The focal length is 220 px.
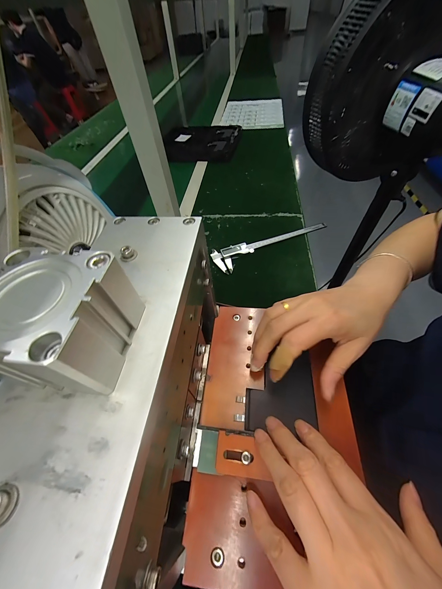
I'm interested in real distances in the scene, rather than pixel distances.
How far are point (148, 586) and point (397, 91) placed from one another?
66.1cm

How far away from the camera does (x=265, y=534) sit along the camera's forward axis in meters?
0.138

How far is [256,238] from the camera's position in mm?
528

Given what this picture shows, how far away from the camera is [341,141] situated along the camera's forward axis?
1.567 feet

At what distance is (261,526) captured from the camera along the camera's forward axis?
5.61 inches

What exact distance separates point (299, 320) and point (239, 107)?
4.400ft

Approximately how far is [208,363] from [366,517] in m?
0.160

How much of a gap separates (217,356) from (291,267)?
29.6 centimetres

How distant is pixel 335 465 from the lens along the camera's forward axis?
15.8cm

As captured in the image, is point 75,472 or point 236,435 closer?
point 75,472

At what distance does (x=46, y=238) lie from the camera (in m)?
0.278

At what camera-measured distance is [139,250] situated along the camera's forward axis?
163mm

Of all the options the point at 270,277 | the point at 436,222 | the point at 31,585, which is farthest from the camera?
the point at 270,277

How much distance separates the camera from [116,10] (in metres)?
0.266

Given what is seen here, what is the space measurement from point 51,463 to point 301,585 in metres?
0.142

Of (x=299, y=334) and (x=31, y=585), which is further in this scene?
(x=299, y=334)

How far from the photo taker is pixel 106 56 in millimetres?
301

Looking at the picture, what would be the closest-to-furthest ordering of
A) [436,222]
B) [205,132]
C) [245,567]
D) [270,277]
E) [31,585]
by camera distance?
[31,585] < [245,567] < [436,222] < [270,277] < [205,132]

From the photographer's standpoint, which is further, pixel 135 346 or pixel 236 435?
pixel 236 435

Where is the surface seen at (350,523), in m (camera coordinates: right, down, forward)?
(0.073, 0.129, 0.125)

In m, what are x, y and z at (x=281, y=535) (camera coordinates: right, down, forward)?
(0.037, 0.147, 0.136)

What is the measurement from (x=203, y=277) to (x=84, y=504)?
0.171 m

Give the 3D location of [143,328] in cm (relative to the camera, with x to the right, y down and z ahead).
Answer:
(-4.3, 1.9, 12.3)
